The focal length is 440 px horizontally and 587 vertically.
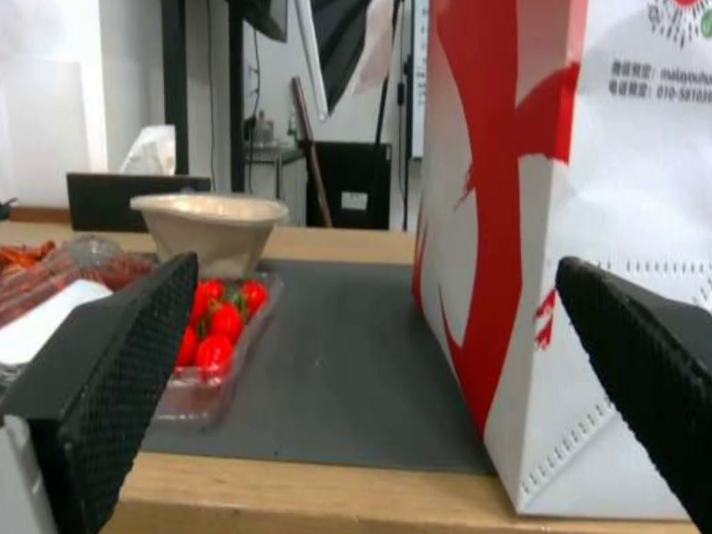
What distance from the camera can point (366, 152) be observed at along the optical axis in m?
2.599

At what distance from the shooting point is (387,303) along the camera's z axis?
488 mm

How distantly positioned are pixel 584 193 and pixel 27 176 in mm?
964

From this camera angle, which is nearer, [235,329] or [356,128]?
[235,329]

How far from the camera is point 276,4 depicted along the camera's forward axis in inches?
53.75

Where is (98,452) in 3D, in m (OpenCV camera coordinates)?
(-0.044, 0.024, 0.073)

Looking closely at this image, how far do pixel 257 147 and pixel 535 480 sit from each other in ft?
5.670

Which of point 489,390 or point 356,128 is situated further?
point 356,128

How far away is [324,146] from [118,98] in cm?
179.3

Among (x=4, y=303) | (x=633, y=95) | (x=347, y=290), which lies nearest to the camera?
(x=633, y=95)

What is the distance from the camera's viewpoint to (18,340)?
29.9 centimetres

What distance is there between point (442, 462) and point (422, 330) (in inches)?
6.83

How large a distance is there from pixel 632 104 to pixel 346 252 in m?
0.518

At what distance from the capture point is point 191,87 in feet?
3.507

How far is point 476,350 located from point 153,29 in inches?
39.18

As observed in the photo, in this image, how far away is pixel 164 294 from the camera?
0.321 feet

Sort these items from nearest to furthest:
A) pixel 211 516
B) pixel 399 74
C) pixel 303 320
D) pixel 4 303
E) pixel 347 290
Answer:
pixel 211 516, pixel 4 303, pixel 303 320, pixel 347 290, pixel 399 74

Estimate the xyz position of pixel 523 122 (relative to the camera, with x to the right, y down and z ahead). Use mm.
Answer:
(79, -52, 209)

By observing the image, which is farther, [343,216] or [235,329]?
[343,216]

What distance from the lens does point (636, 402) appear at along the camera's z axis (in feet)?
0.312

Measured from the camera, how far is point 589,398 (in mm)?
203

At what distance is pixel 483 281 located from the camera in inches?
9.78

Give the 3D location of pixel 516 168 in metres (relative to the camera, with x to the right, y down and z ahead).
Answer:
(0.078, -0.036, 0.214)
